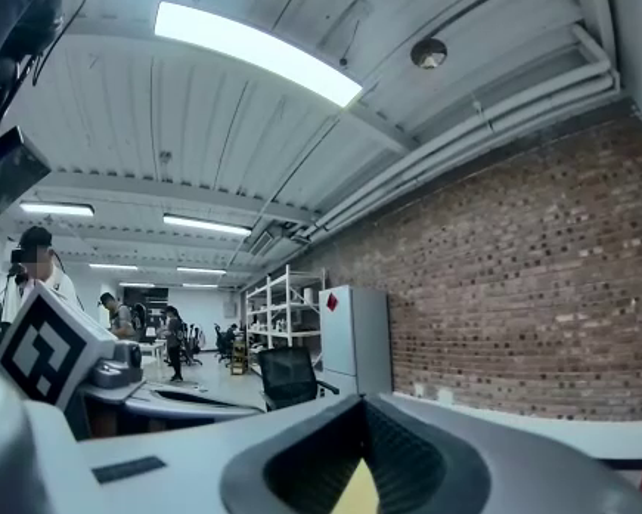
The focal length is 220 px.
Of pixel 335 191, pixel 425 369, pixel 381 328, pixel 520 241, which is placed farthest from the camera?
pixel 335 191

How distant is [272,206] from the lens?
10.184ft

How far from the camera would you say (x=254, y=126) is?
187.7 centimetres

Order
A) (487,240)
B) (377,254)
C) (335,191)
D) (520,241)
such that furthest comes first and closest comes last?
(335,191)
(377,254)
(487,240)
(520,241)

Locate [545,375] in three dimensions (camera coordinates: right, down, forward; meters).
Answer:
(1.474, 0.775, 0.892)

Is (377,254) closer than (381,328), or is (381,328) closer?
(381,328)

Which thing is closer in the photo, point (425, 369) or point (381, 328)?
point (425, 369)

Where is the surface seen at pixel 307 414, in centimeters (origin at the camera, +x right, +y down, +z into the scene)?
(-0.8, 6.5, 8.1)

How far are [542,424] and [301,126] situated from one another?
9.982ft

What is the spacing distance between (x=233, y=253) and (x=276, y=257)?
0.867 metres

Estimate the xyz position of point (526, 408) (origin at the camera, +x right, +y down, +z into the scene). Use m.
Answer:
(1.409, 1.056, 0.934)

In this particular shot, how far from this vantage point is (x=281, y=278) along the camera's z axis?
3241 millimetres

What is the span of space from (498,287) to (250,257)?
4529 millimetres

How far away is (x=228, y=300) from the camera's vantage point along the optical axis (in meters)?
5.450

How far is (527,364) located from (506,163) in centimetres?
156.7

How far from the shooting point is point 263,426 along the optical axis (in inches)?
2.82

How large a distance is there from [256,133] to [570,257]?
8.733 feet

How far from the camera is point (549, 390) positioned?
0.836m

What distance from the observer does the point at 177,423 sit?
0.391 feet

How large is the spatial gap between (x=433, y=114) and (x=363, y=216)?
1456mm

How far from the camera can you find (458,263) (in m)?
1.645

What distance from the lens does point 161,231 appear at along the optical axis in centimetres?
379.6
